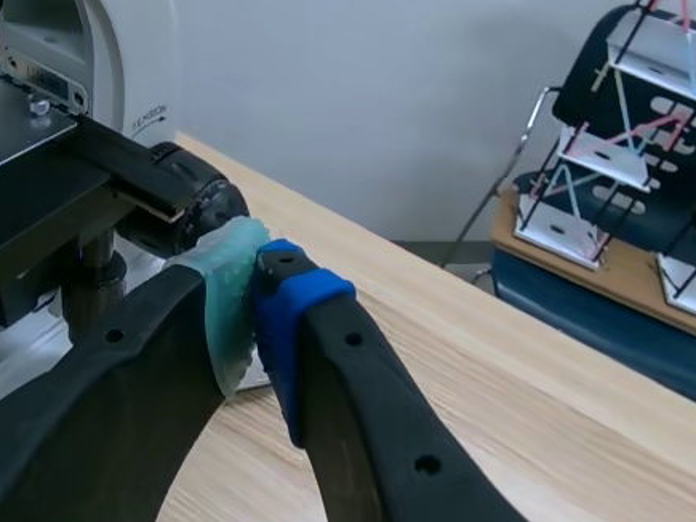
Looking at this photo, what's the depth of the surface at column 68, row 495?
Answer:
The surface at column 68, row 495 sits about 7.1 centimetres away.
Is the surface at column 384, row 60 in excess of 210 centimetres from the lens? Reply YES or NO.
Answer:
NO.
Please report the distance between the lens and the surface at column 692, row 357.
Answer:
Depth: 108.3 centimetres.
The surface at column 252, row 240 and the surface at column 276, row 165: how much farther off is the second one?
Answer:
About 120.7 centimetres.
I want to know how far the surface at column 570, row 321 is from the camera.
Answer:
Depth: 105.3 centimetres.
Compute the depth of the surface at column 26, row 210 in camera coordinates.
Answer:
About 19.7 centimetres.
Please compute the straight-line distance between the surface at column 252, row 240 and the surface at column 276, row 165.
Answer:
My estimate is 123.1 centimetres.
